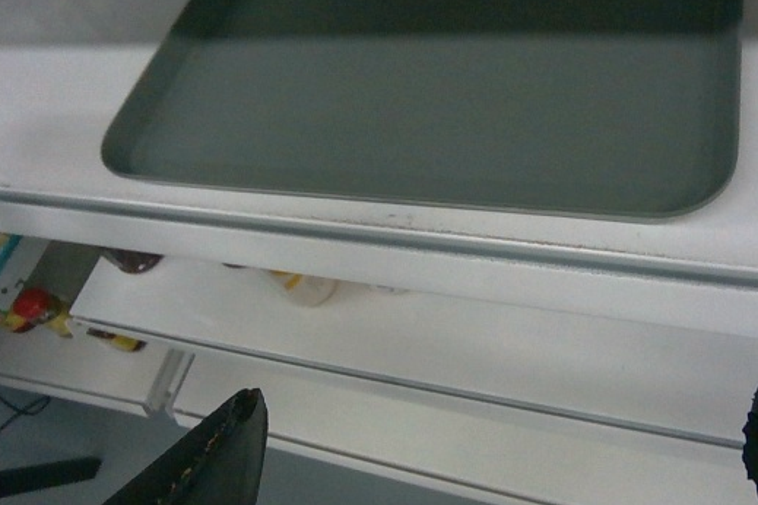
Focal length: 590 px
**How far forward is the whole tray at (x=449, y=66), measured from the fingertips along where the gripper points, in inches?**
10.9 in.

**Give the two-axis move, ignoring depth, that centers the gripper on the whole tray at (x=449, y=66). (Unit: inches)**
Left by 0.4 in, then up by 0.2 in.

